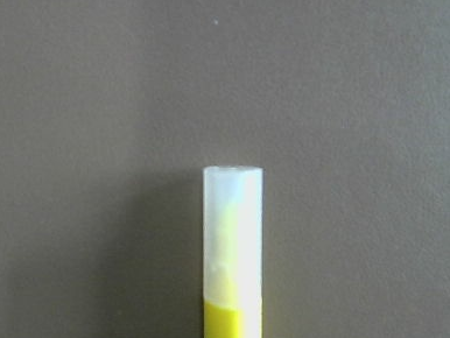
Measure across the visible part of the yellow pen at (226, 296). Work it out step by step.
Actual size ≈ 1.4 cm
Opposite edges: (203, 296), (261, 296)
Size in the image = 261 - 203 = 58 px
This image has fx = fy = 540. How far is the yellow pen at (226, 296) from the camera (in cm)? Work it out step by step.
Depth = focal length * actual size / size in the image = 540 * 1.4 / 58 = 13.0 cm
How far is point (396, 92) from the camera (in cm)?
15.6
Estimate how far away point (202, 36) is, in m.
0.151
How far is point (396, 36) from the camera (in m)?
0.155
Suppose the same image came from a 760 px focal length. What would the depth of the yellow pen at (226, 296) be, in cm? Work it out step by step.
Depth = focal length * actual size / size in the image = 760 * 1.4 / 58 = 18.3 cm
